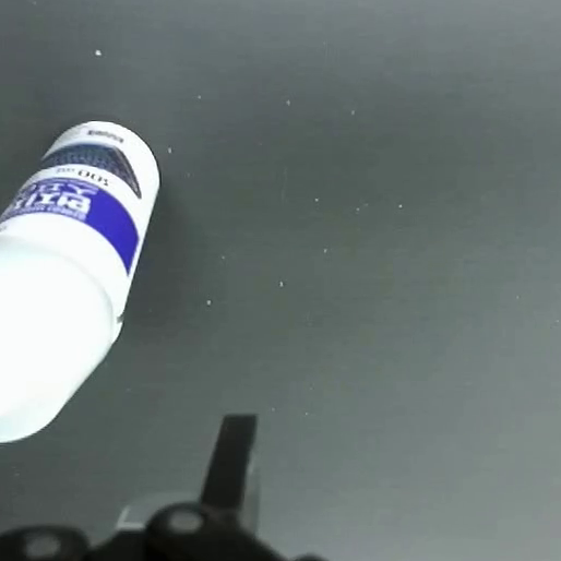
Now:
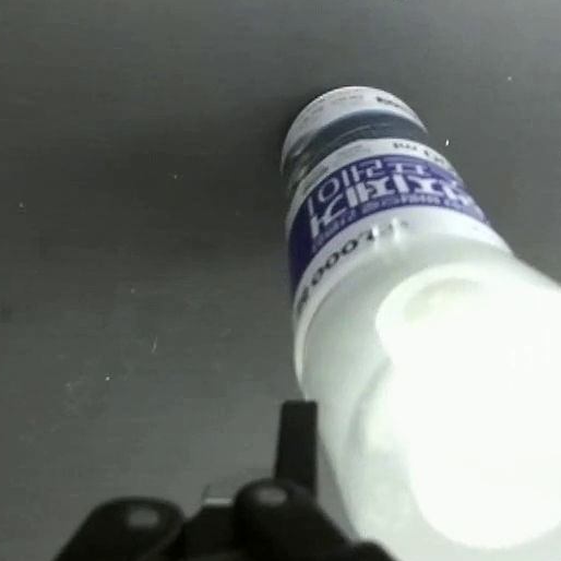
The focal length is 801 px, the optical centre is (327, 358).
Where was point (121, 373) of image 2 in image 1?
out of view
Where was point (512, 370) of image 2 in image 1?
[3, 303]
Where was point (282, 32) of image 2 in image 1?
[24, 92]
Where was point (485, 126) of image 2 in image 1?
[195, 133]
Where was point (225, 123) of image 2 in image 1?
[4, 163]
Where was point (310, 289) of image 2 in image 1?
out of view
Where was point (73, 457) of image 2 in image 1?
out of view
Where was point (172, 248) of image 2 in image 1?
out of view
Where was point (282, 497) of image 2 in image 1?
on the gripper
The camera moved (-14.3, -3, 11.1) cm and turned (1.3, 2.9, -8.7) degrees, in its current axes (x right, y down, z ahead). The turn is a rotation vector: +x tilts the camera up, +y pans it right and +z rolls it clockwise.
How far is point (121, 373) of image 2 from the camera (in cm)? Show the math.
Match in image 1: out of view, so can't triangulate
Depth by eye ≈ 38.5 cm
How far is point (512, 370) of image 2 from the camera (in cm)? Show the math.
Match in image 1: (3, 303)
Lens distortion: small
Corrected for the turn = (3, 303) rotated by (-1.3, -2.9, 8.7) degrees = (-33, 268)
Parallax in x = -33 − 512 = -545 px
Pixels from centre = -33 − 327 = -360 px
Depth = (focal length × move right − pixels from centre × move ahead) ÷ parallax = (801 × (-14.3) − (-360) × 11.1) ÷ (-545) = (-11454.3 − (-3996)) ÷ (-545) = -7458.3 ÷ (-545) = 13.7 cm
